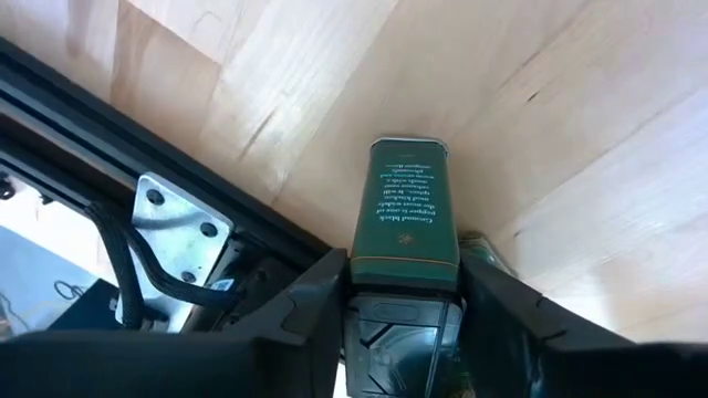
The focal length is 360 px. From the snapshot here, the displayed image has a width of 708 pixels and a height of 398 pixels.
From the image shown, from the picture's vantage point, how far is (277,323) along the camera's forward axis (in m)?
0.063

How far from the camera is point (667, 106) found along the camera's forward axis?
12.1cm

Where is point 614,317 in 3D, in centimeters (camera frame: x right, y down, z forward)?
(13.6, 6.1, 18.8)

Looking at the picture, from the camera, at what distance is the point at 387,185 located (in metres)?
0.116

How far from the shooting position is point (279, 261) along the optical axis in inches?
7.12

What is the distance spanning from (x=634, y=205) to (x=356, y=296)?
0.427ft

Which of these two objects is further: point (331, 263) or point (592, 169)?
point (592, 169)

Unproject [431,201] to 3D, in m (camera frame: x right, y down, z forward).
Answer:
(0.023, 0.000, 0.108)

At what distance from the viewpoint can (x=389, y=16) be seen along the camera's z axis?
0.126 meters

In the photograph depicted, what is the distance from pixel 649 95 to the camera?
120mm

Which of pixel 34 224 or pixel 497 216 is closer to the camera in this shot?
pixel 497 216

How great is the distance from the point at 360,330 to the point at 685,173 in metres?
0.136

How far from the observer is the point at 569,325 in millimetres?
60

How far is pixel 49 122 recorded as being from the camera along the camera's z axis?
178 millimetres

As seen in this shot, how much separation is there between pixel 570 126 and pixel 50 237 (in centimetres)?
37.2

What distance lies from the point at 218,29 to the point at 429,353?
0.143m

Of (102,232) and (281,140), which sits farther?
(102,232)

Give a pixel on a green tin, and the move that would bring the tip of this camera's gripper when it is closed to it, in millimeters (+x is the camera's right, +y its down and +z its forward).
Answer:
[404,208], offset (4, -18, -4)
